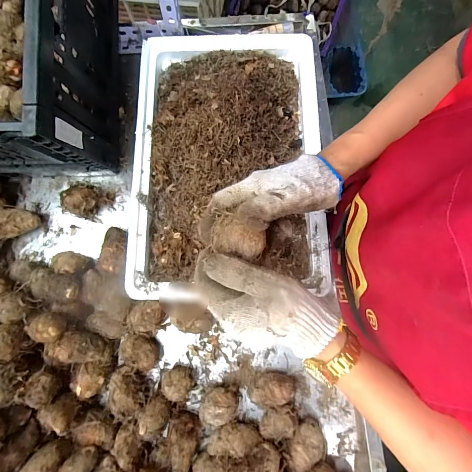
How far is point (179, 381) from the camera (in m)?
0.426
